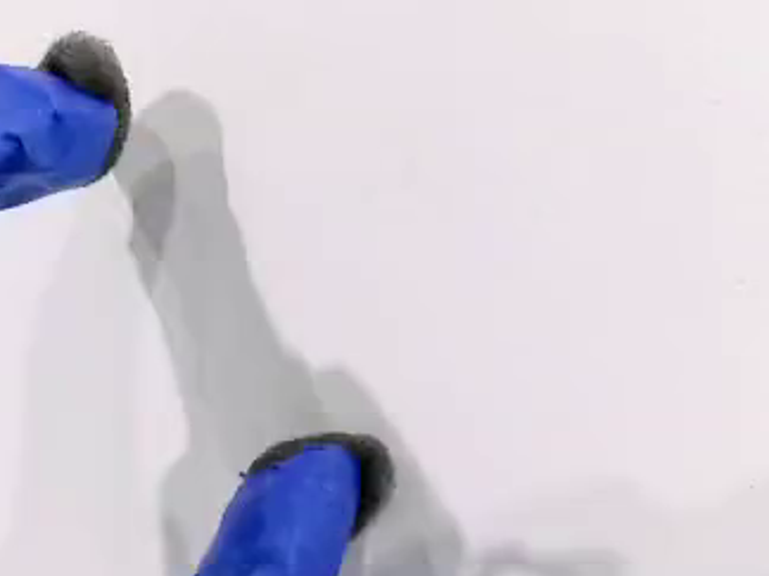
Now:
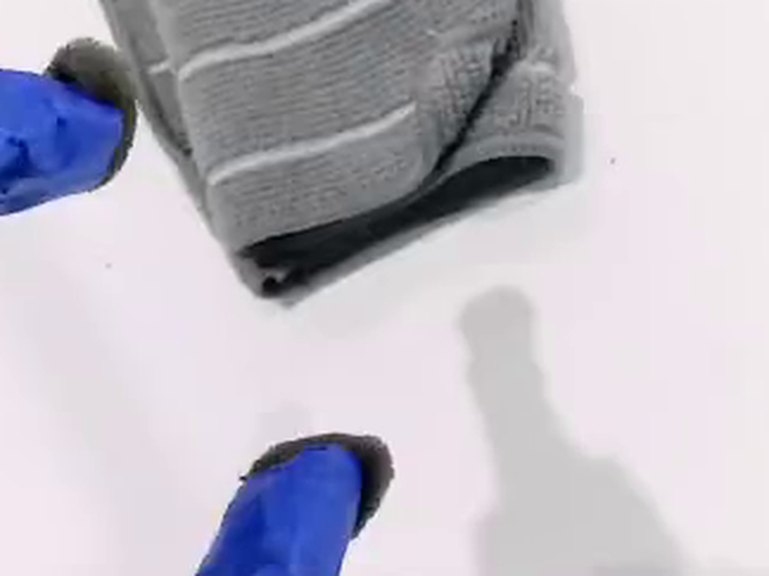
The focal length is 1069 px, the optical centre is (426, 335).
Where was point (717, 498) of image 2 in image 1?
[448, 390]
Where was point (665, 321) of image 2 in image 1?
[376, 109]
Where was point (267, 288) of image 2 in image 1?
out of view
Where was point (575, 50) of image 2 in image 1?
out of view
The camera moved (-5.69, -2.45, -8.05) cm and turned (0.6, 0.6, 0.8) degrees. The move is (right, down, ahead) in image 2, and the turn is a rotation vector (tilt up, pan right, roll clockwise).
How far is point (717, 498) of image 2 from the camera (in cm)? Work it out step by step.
Match in image 1: (448, 390)
Lens distortion: small
With the camera's turn undone = (448, 390) rotated by (-0.6, -0.6, -0.8) degrees = (438, 401)
Disparity in x = 438 - 717 = -279 px
Pixels from centre = 438 - 426 = 12 px
Depth = (focal length * move right - pixels from centre * move ahead) / disparity = (1069 * (-5.69) - 12 * (-8.05)) / (-279) = (-6082.61 - (-96.6)) / (-279) = -5986.01 / (-279) = 21.5 cm
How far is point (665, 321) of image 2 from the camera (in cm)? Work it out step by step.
Match in image 1: (376, 109)
Lens distortion: small
With the camera's turn undone = (376, 109) rotated by (-0.6, -0.6, -0.8) degrees = (362, 121)
Disparity in x = 362 - 665 = -303 px
Pixels from centre = 362 - 426 = -64 px
Depth = (focal length * move right - pixels from centre * move ahead) / disparity = (1069 * (-5.69) - (-64) * (-8.05)) / (-303) = (-6082.61 - 515.2) / (-303) = -6597.81 / (-303) = 21.8 cm
